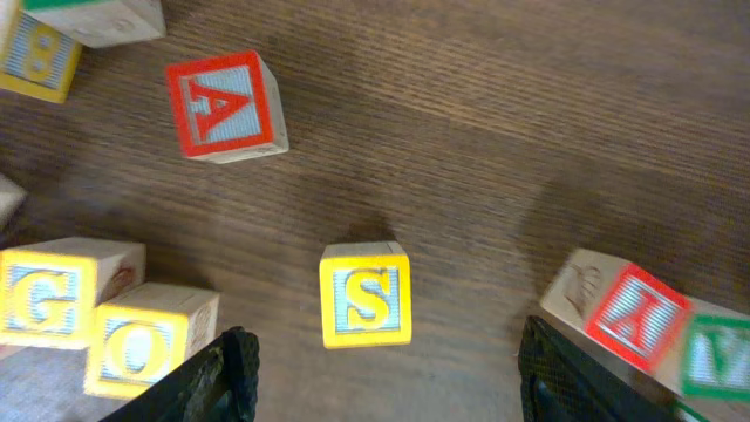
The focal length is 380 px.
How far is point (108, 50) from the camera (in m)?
0.149
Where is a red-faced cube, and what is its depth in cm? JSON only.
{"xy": [636, 321], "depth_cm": 13.4}
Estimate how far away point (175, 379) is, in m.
0.072
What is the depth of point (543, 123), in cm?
15.9
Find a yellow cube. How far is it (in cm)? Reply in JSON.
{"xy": [366, 277], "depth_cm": 12.8}
